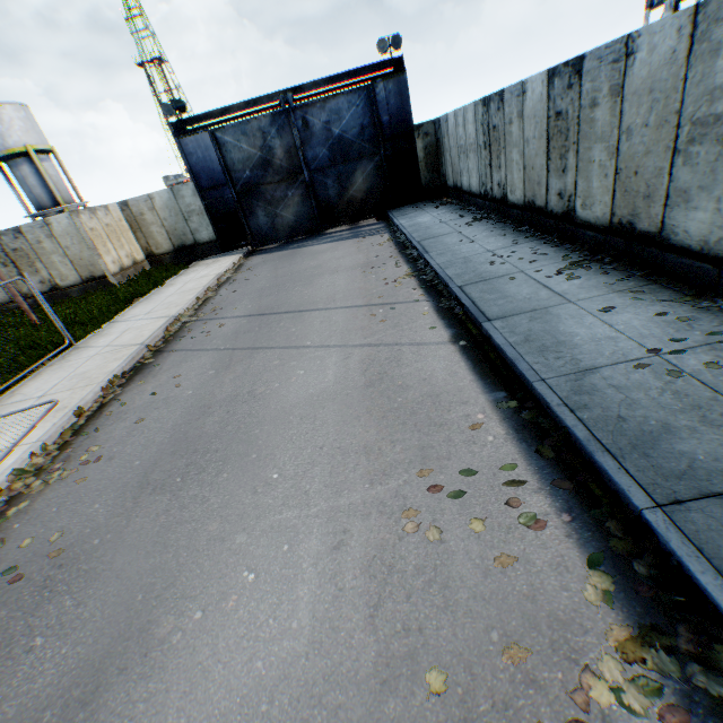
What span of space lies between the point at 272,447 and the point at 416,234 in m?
10.2

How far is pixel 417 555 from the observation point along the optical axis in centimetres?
312

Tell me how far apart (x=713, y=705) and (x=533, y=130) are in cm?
1028

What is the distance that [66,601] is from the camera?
11.6 feet

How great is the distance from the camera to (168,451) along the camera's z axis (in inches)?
209

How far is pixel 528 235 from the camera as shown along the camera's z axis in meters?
9.55

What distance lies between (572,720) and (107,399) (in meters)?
8.38

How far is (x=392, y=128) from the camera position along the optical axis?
17328 mm

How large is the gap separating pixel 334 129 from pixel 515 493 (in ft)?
61.5

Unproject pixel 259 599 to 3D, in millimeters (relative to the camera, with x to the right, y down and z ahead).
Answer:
(-879, 2044, 3107)

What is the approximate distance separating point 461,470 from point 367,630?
1.70m

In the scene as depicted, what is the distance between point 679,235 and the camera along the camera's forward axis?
5395mm

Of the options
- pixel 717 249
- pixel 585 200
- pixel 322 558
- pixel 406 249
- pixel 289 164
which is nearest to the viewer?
pixel 322 558

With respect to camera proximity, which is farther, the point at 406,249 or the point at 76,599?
the point at 406,249

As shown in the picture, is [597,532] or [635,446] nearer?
[597,532]

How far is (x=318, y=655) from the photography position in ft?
8.69

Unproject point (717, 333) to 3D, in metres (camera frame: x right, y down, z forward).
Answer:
(4.26, -0.33, 4.32)

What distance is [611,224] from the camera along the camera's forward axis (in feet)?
22.2

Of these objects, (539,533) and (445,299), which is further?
(445,299)

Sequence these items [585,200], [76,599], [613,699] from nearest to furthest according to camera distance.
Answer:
[613,699], [76,599], [585,200]

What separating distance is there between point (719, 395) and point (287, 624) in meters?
4.53

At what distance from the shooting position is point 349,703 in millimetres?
2375

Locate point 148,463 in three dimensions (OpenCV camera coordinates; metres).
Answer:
(-3.04, 1.46, 5.15)
